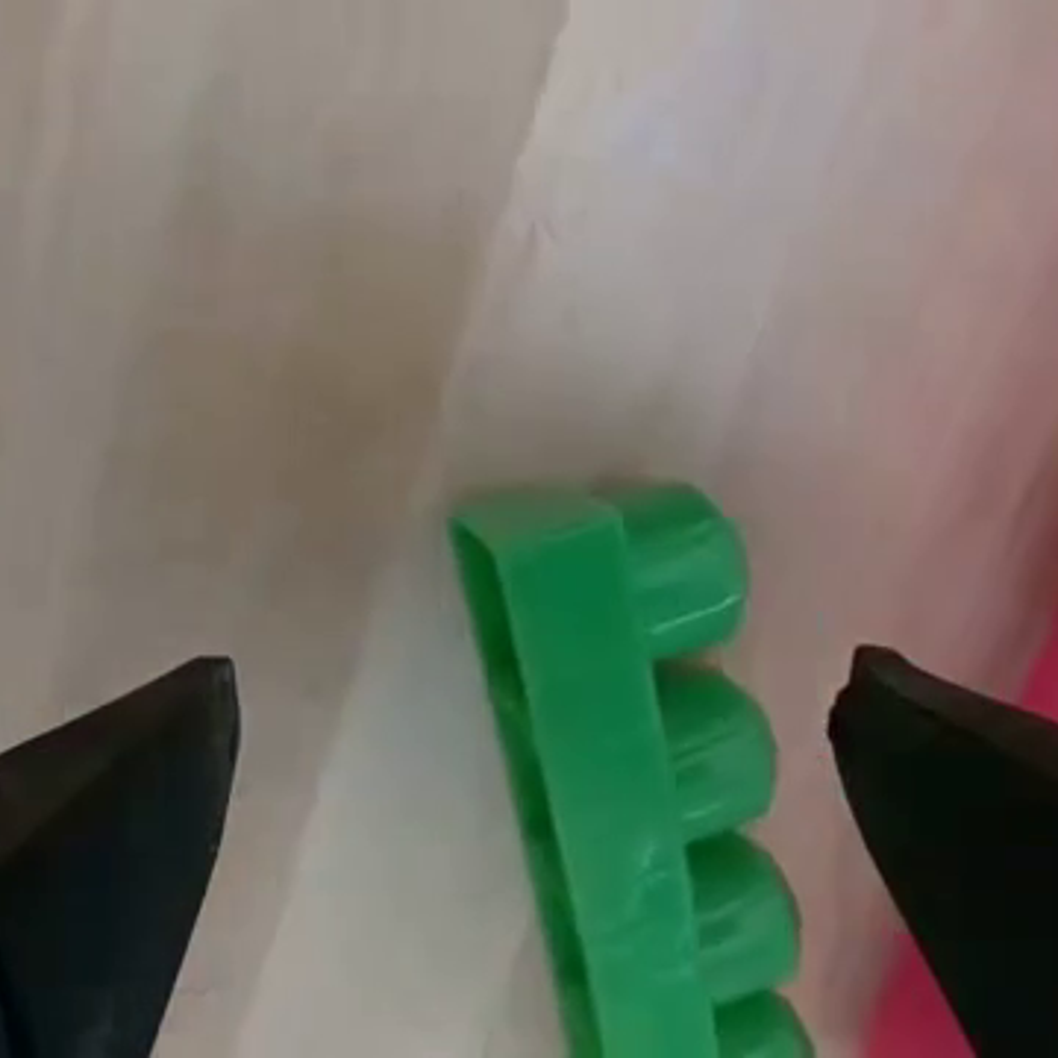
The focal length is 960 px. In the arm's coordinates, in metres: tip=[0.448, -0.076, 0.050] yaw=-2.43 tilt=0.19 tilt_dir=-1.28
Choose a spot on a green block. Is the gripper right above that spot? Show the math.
Green block: pixel (633, 747)
Where the gripper would land: (512, 645)
Gap right in the image ≈ 0.017 m
Gap up in the image ≈ -0.015 m
Image right, in the arm's axes = (cos(yaw), sin(yaw)) = (cos(-2.43), sin(-2.43)) = (-0.757, -0.653)
Image up, in the arm's axes = (-sin(yaw), cos(yaw)) = (0.653, -0.757)
Move = gap right × image right + gap up × image up = 0.017 × (-0.757, -0.653) + (-0.015) × (0.653, -0.757) = (-0.023, 0.000) m
Target = tip + move = (0.448, -0.076) + (-0.023, 0.000) = (0.425, -0.076) m
Distance to move = √((-0.023)² + 0.000²) = 0.023 m
Lined up (within 0.02 m)? 0.023 ≥ 0.02, so no
